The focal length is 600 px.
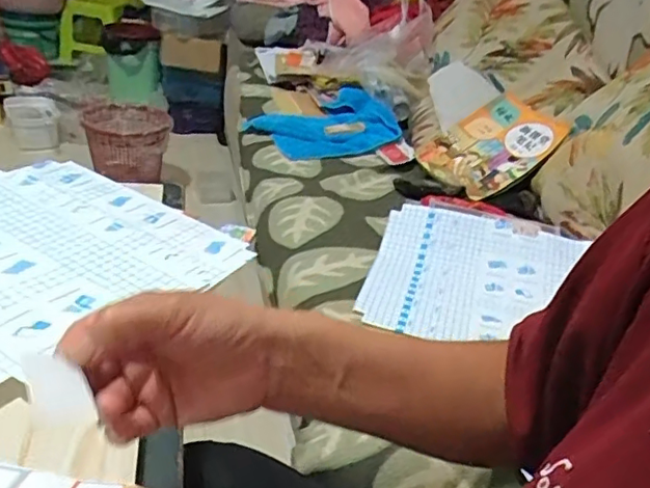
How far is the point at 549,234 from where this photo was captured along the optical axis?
0.958m

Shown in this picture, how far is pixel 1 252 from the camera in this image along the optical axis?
521 mm

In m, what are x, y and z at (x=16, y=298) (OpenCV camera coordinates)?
(-0.243, 0.043, 0.470)

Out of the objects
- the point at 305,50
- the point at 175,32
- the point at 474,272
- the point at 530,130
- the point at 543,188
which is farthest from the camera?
the point at 175,32

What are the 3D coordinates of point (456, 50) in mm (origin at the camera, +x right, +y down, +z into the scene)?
(337, -497, 1533)

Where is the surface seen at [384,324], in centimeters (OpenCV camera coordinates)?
(7.7, 10.4, 77.5)

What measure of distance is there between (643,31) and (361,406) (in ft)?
4.013

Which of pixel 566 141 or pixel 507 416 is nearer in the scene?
pixel 507 416

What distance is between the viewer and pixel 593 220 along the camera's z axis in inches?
38.69

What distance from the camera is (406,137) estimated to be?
135.6 centimetres

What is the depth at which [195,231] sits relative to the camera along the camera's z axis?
1.981 ft

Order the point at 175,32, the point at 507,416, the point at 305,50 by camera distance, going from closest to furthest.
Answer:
the point at 507,416 → the point at 305,50 → the point at 175,32

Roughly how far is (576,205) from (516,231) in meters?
0.139

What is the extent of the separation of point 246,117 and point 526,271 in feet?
2.466

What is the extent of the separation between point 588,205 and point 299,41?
41.95 inches

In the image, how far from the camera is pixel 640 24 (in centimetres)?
124.5

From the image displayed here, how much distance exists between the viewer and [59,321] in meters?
0.457

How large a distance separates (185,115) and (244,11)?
0.522 m

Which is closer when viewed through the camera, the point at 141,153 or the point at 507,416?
the point at 507,416

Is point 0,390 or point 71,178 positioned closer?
point 0,390

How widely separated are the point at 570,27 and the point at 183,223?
1168mm

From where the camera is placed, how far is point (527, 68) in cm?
139.5

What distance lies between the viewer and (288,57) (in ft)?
5.483
